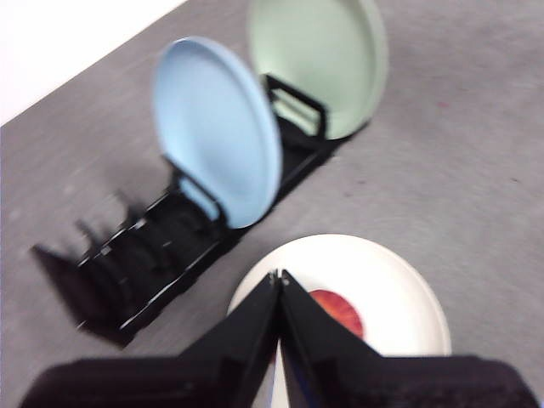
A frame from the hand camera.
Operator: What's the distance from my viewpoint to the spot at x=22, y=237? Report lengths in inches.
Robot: 20.3in, roughly.
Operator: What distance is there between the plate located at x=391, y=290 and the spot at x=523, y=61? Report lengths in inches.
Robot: Looks like 15.1in.
